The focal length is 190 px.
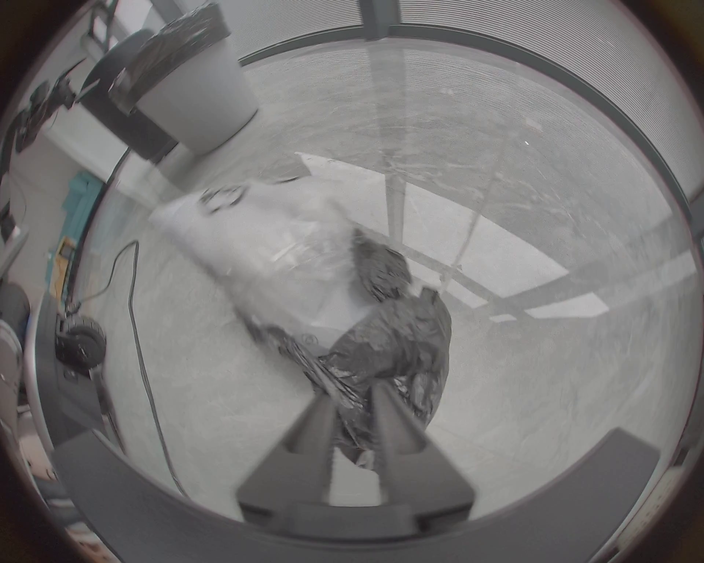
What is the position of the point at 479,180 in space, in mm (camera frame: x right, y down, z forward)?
(124, -98, 150)

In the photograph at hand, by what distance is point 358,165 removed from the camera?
184mm

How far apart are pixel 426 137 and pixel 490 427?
0.288m

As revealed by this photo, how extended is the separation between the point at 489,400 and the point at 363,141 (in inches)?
11.14

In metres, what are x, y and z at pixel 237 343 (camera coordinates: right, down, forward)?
(-0.105, 0.057, 0.153)

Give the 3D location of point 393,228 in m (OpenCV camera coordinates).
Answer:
(0.037, -0.046, 0.159)

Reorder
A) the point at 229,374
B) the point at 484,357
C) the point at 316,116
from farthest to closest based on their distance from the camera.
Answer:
1. the point at 316,116
2. the point at 229,374
3. the point at 484,357

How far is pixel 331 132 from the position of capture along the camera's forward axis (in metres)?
0.216

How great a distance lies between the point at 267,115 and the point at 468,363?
48.6 centimetres

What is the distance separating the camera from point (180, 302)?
0.601ft

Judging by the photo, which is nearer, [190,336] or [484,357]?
[484,357]

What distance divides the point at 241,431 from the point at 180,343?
0.404 feet

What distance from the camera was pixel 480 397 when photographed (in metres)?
0.106

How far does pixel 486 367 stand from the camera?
0.364ft

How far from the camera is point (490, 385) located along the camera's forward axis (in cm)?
10.7

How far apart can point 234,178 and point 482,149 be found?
1.050 ft

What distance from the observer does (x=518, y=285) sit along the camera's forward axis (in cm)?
12.1

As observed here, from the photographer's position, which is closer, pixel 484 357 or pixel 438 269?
pixel 484 357

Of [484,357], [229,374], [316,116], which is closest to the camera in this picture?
[484,357]

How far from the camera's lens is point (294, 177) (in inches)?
7.82

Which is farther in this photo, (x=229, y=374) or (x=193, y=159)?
(x=193, y=159)

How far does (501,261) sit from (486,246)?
0.018 meters

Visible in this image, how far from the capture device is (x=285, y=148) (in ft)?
0.732
